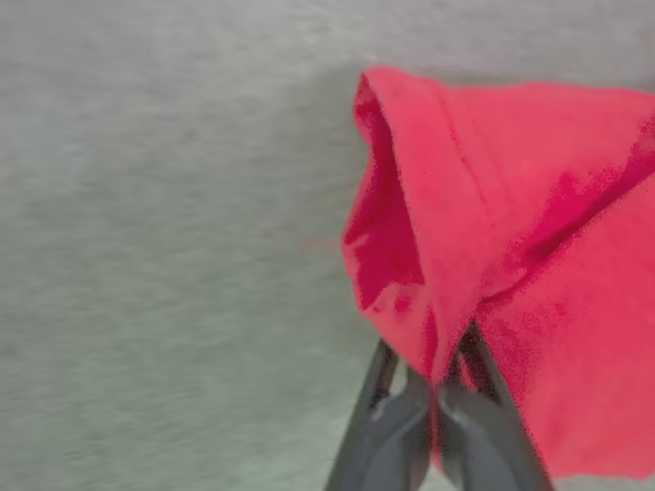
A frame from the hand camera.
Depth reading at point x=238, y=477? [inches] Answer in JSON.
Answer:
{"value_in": 6.9}
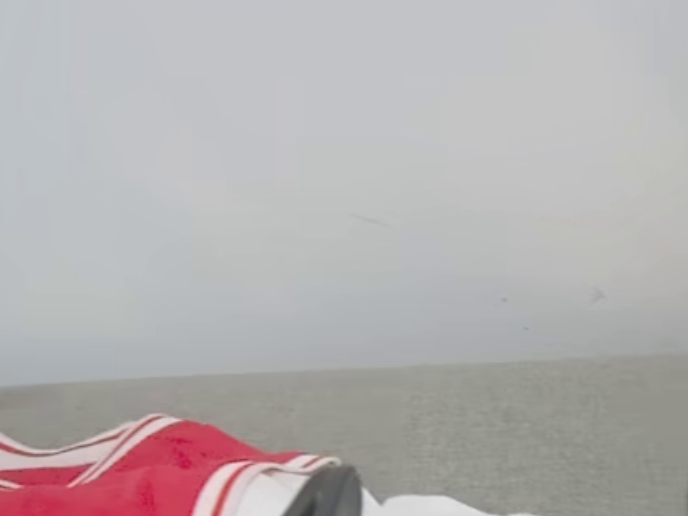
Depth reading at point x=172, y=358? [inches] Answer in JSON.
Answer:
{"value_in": 24.6}
